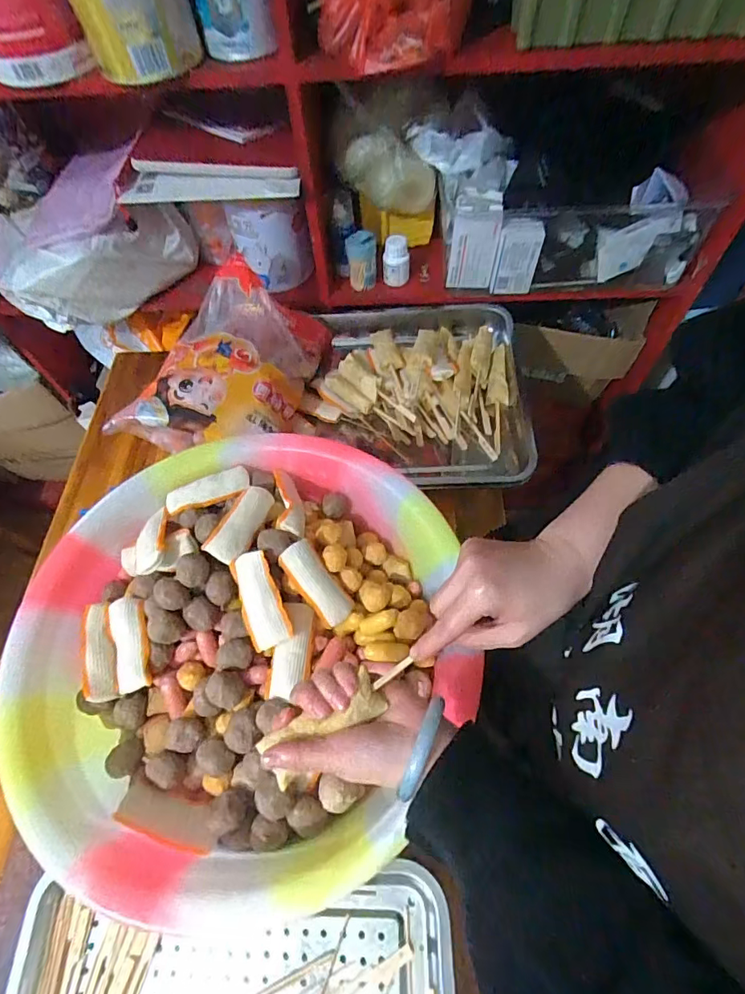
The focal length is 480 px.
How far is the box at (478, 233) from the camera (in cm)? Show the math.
Edges: (473, 188), (458, 290)
True span ≈ 16.2 cm
Span in the image = √((473 − 458)² + (290 − 188)²) = 103 px
Distance from the camera = focal length × true span / span in the image = 480 × 16.2 / 103 = 75.5 cm
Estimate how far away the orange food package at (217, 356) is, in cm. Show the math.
Edges: (239, 256), (111, 433)
True span ≈ 30.9 cm
Span in the image = √((239 − 111)² + (433 − 256)²) = 218 px
Distance from the camera = focal length × true span / span in the image = 480 × 30.9 / 218 = 68.0 cm
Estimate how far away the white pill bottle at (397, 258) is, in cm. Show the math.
Edges: (396, 234), (396, 288)
True span ≈ 8.8 cm
Span in the image = 288 − 234 = 54 px
Distance from the camera = focal length × true span / span in the image = 480 × 8.8 / 54 = 78.2 cm
